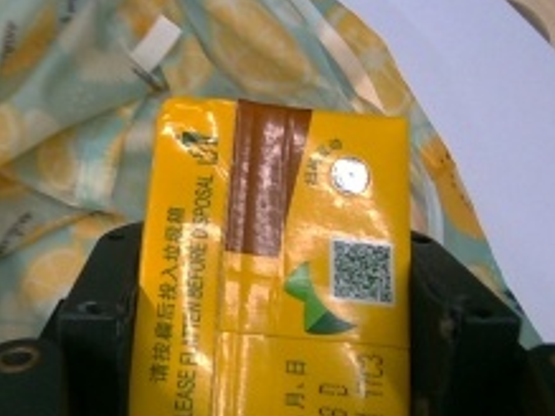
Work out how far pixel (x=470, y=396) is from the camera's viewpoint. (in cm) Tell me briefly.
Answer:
Estimated at 7.3cm.
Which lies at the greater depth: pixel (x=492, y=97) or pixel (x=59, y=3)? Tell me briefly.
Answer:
The more distant is pixel (x=492, y=97).
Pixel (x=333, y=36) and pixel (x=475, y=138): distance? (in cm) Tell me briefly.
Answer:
Approximately 9.5cm.
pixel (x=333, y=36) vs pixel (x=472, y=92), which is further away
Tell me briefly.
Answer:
Probably pixel (x=472, y=92).
